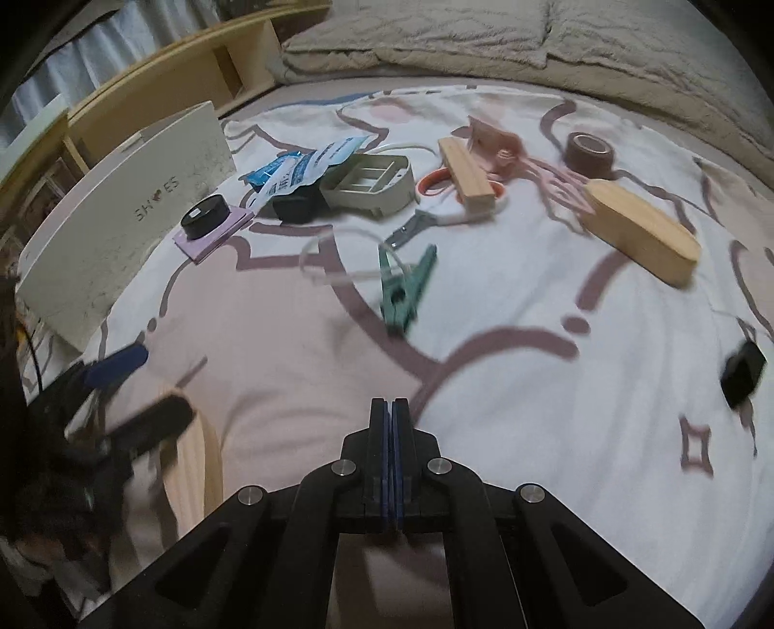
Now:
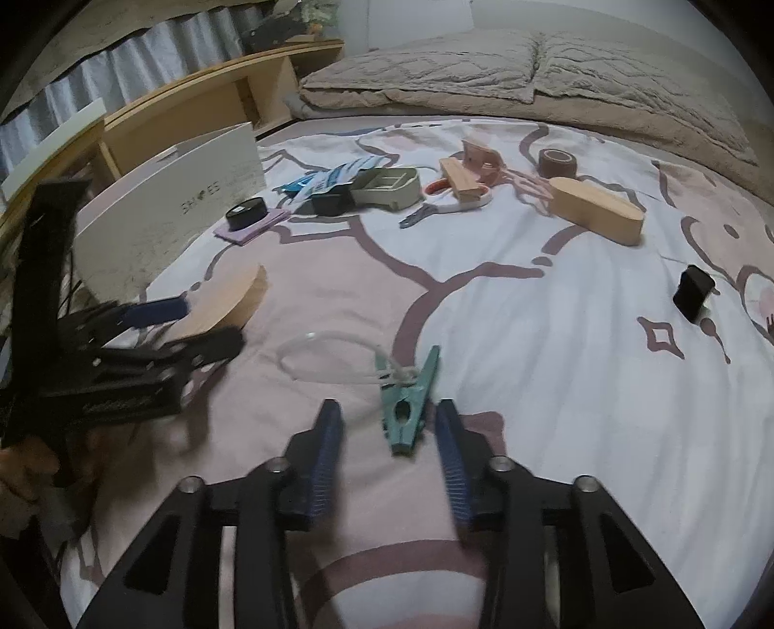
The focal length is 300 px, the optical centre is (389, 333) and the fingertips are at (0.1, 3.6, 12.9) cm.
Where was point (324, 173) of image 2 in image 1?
[292, 161]
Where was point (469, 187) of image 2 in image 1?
[479, 191]
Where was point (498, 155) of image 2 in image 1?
[518, 140]
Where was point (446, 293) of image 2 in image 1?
[445, 378]
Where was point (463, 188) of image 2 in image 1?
[472, 193]
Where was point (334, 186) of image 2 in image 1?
[299, 186]
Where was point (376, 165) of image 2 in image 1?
[357, 149]
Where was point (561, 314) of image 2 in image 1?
[594, 425]
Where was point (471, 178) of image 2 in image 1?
[481, 169]
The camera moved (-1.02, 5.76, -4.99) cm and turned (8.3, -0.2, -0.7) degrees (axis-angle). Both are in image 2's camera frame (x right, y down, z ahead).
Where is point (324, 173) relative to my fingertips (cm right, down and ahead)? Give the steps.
In image 1: (292, 161)
Lens distortion: large, but it mostly cancels out here
With the camera's turn undone = (292, 161) rotated by (-8.3, 0.2, 0.7) degrees = (301, 214)
Parallax in y = 214 - 173 = 41 px
Pixels from centre = 214 - 333 = -119 px
Depth = (focal length * move down - pixels from centre * move ahead) / parallax = (300 * 5.76 - (-119) * (-4.99)) / 41 = (1728 - 593.81) / 41 = 1134.19 / 41 = 27.7 cm
Right of the camera: about -6.9 cm
Down from the camera: about -16.7 cm
From the fingertips = (right, down, depth) - fingertips = (-6.9, -16.7, 27.7) - (0.1, 3.6, 12.9) = (-7.0, -20.3, 14.8) cm
If I closed now, would that point be between the fingertips? no
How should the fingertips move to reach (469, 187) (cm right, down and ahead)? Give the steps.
In image 1: (479, 191)
Lens distortion: too large to triangulate
Estimated depth: about 20.9 cm
Right of the camera: about 6.3 cm
Down from the camera: about -11.4 cm
From the fingertips = (right, down, depth) - fingertips = (6.3, -11.4, 20.9) - (0.1, 3.6, 12.9) = (6.2, -15.0, 8.0) cm
If I closed now, would that point be between the fingertips? no
